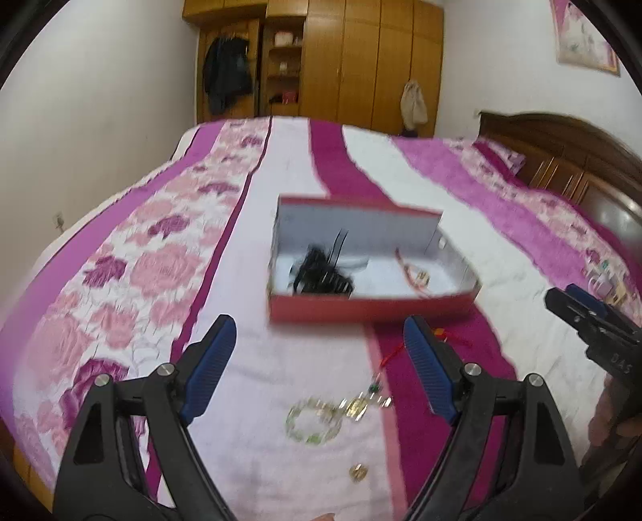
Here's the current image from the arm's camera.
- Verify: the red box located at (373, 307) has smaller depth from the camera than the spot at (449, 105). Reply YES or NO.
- YES
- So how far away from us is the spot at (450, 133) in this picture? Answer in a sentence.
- The spot at (450, 133) appears at a camera distance of 209.4 cm.
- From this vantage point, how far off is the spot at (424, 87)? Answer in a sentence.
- In camera coordinates, the spot at (424, 87) has a depth of 211.0 cm.
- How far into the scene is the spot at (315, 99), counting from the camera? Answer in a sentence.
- The camera sees the spot at (315, 99) at a depth of 219.7 cm.
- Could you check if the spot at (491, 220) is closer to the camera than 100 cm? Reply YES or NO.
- YES
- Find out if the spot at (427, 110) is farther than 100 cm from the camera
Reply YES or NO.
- YES
